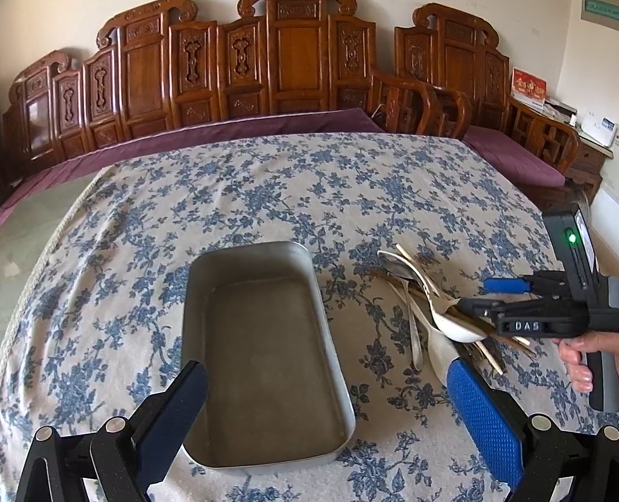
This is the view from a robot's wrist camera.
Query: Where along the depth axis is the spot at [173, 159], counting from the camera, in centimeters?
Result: About 61.6 centimeters.
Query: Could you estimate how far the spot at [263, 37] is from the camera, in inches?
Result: About 41.3 inches.
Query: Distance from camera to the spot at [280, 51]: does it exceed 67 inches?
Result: No.
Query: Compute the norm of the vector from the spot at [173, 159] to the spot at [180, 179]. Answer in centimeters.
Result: About 12.2 centimeters.
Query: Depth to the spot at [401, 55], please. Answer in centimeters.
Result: About 114.5 centimeters.
